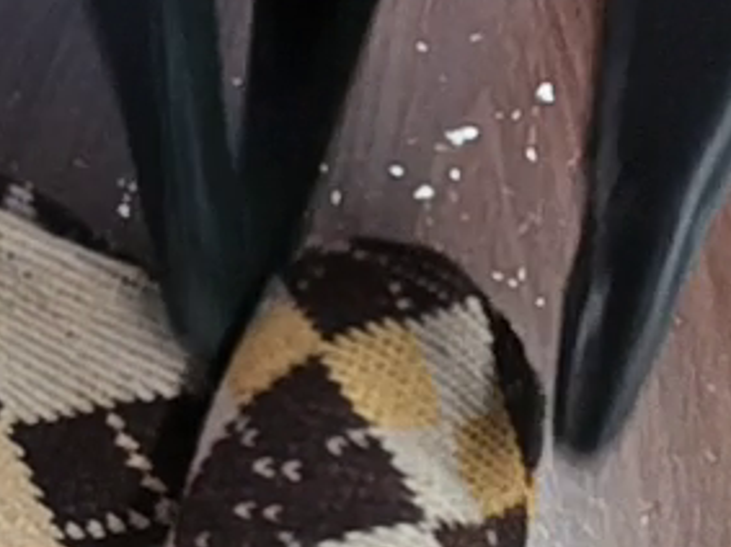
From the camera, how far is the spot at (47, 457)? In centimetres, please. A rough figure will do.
Roughly 11 cm.
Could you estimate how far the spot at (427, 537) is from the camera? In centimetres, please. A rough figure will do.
Roughly 9 cm.
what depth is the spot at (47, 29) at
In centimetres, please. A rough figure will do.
Roughly 18 cm.
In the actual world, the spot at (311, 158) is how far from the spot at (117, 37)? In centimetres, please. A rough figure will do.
Roughly 4 cm.
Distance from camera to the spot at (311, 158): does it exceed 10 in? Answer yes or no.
No.
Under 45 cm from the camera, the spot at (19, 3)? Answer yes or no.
Yes.
